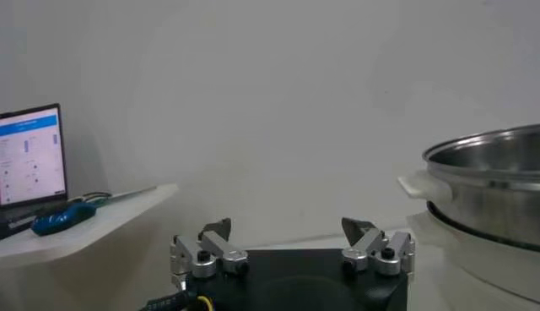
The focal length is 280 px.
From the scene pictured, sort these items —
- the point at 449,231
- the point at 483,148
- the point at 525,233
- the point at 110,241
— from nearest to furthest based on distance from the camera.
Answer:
the point at 525,233, the point at 449,231, the point at 483,148, the point at 110,241

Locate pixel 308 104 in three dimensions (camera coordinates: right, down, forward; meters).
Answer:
(0.086, -0.129, 0.667)

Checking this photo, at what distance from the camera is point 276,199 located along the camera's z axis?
709 mm

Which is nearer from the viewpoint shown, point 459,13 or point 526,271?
point 526,271

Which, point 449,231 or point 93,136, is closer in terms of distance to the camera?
point 449,231

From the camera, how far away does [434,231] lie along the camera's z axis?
342mm

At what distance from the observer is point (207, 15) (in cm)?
67.6

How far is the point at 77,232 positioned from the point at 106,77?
0.50m

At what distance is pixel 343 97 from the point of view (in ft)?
2.14

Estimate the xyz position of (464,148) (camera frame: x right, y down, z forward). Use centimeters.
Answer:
(30.0, -1.5, 43.0)

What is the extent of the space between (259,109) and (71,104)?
1.744 feet

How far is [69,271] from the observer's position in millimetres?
830

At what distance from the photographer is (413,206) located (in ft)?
2.17

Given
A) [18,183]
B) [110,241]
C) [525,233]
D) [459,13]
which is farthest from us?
[110,241]

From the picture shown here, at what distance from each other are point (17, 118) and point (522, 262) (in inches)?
40.57

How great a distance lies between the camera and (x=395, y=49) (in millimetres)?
622

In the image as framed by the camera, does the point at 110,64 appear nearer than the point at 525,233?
No

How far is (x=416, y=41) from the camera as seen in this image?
2.011ft

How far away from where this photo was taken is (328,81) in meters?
0.65

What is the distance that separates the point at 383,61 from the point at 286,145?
0.969ft

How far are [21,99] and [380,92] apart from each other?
3.204 ft

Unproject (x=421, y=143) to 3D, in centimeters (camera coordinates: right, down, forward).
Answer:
(34.5, -3.4, 64.0)

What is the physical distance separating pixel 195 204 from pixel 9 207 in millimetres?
456
